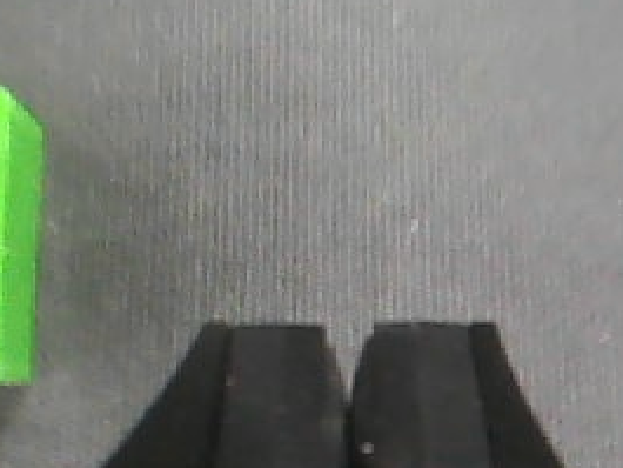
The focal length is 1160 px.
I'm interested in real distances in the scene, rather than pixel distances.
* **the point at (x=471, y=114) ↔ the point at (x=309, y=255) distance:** 5.3 centimeters
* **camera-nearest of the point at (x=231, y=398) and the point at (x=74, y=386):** the point at (x=231, y=398)
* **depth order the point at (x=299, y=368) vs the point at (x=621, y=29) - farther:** the point at (x=621, y=29)
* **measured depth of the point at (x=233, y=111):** 28.5 centimeters
